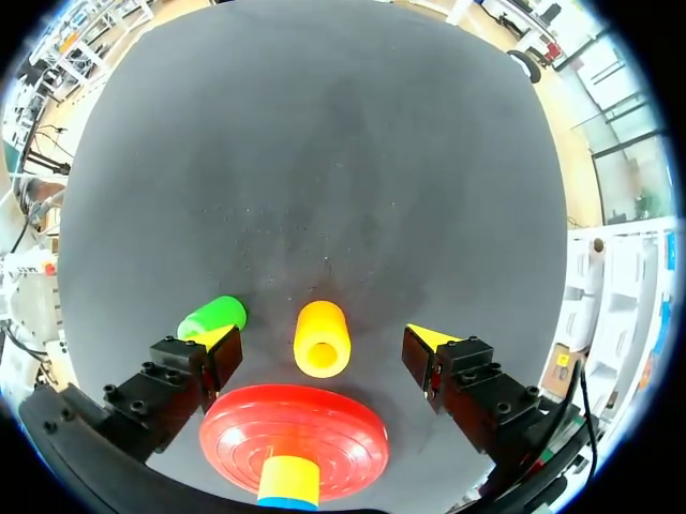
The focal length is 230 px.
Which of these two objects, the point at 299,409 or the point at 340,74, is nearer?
the point at 299,409

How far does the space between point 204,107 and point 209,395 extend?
0.21 meters

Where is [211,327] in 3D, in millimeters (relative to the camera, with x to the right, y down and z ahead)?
(-60, 39, 99)

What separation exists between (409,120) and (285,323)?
0.588 feet

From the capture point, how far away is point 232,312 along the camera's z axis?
129 millimetres

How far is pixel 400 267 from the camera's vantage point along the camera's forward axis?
5.81 inches

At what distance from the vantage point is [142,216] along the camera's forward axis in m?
0.14

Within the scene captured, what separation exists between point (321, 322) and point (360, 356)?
0.06 meters

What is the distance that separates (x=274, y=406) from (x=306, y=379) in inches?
1.22

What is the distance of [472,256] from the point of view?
0.489 ft

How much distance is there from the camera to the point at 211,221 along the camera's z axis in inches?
5.70

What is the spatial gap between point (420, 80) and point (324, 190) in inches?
5.75

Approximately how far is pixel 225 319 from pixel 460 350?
11.9 cm

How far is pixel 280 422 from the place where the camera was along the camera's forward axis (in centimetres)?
11.7

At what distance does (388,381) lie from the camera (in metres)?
0.14

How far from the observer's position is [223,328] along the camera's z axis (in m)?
0.10

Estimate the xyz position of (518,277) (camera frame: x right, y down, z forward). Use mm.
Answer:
(167, 25, 149)

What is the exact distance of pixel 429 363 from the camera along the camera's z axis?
0.07 m

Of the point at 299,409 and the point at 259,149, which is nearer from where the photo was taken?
the point at 299,409

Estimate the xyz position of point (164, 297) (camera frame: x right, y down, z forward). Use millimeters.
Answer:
(-131, 37, 142)
